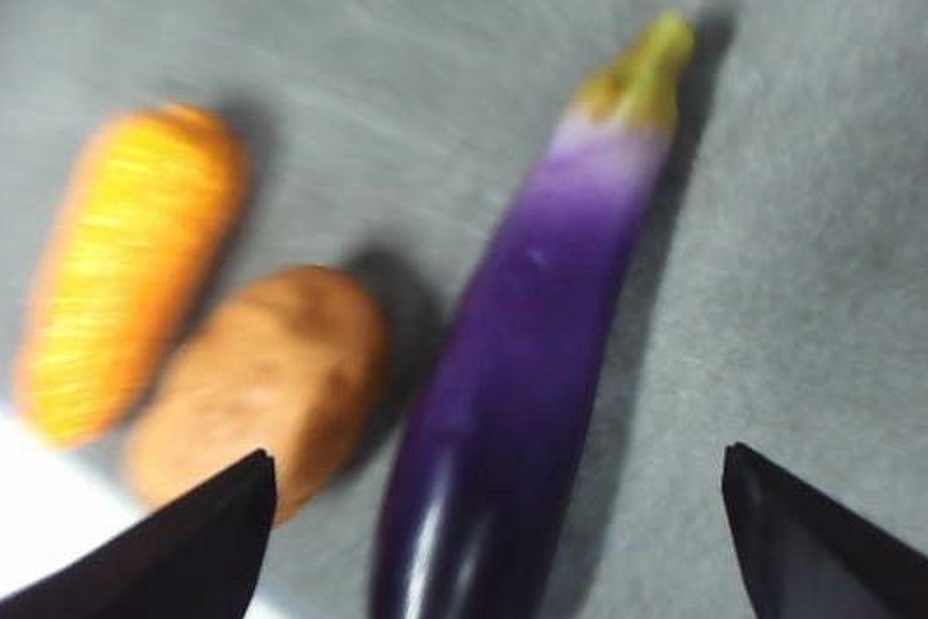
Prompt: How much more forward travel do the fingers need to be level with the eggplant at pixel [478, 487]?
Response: 0.057 metres

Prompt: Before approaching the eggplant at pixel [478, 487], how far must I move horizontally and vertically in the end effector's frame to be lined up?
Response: 0.006 metres left; 0.043 metres down

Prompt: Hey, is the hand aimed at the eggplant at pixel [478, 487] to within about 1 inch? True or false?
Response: False

